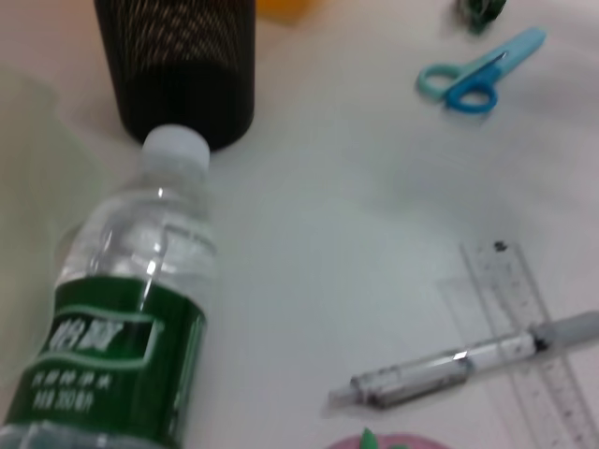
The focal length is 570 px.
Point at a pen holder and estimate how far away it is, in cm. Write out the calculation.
Pixel: (180, 55)
Opposite edges: (111, 74), (254, 74)
Span in pixels = 254 - 111 = 143 px
True span ≈ 7.4 cm
Depth = focal length · true span / span in pixels = 570 · 7.4 / 143 = 29.5 cm
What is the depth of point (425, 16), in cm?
42.6
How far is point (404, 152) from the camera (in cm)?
33.7
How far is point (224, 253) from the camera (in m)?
0.284
